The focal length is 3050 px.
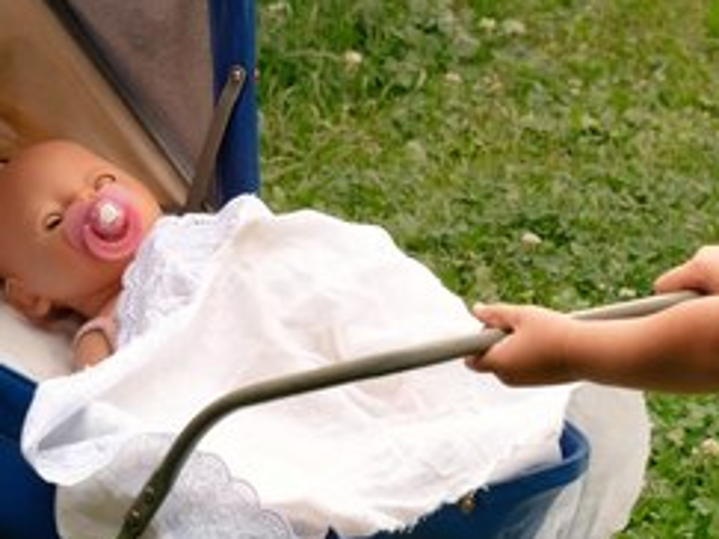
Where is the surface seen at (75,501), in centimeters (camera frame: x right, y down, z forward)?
(-28, 23, 299)

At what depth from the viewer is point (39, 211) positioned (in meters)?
3.76

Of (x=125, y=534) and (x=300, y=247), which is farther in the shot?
(x=300, y=247)

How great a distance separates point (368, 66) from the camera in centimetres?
627

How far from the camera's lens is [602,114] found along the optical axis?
247 inches

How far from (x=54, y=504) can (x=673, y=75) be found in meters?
3.74

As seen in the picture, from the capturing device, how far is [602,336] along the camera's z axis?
2789 mm

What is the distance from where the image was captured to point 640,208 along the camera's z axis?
19.1ft

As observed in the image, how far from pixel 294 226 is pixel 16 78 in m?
0.61

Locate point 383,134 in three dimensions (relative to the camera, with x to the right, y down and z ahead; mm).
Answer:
(47, -268, 6075)

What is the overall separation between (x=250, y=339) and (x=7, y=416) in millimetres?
374

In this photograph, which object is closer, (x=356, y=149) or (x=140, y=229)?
(x=140, y=229)

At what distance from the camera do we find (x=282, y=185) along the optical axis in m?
5.83

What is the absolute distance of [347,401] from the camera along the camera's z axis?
11.0ft

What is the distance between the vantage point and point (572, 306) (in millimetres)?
5338

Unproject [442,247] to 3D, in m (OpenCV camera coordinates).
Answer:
(0.15, -0.04, 5.58)

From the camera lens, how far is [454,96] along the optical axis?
6251mm

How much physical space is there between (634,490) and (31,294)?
82cm

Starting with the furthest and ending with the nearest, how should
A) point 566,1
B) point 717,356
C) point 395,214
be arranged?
point 566,1 > point 395,214 > point 717,356

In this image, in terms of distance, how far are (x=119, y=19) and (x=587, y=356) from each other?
124cm

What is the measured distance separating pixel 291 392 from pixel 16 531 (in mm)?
511

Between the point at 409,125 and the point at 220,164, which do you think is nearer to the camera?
the point at 220,164

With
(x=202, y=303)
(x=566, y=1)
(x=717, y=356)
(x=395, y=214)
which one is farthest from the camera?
(x=566, y=1)
